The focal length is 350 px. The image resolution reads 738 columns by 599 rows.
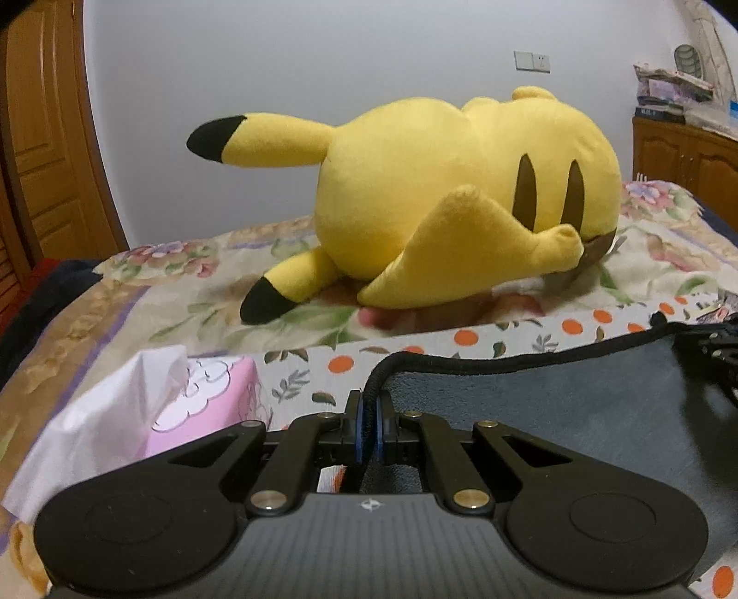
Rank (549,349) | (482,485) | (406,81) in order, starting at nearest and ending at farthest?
(482,485)
(549,349)
(406,81)

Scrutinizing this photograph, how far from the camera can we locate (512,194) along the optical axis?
1.071 feet

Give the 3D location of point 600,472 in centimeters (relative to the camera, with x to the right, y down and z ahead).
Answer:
(5.3, 3.5, 6.0)

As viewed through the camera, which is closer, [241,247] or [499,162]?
[499,162]

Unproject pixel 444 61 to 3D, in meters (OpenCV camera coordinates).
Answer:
(0.293, -1.047, 1.085)

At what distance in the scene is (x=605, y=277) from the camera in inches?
14.87

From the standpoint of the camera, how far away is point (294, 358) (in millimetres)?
296

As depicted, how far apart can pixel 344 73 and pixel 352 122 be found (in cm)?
108.1

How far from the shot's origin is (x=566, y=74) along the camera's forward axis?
1.067 meters

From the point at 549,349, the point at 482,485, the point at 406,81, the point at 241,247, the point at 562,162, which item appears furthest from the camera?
the point at 406,81

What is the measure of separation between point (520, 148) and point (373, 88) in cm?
112.0

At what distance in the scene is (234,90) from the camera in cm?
110.1

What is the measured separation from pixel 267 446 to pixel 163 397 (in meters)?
0.117

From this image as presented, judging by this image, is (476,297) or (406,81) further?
(406,81)

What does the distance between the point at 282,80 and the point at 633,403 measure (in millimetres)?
1478

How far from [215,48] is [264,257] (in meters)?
1.202

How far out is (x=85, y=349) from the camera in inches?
13.33

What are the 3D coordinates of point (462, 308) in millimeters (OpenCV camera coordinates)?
(94, -11, 353)

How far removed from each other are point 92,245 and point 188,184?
1.752ft

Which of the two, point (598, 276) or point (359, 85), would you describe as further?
point (359, 85)

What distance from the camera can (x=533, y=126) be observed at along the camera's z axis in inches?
12.46

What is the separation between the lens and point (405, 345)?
0.963 feet

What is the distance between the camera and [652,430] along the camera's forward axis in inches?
6.39
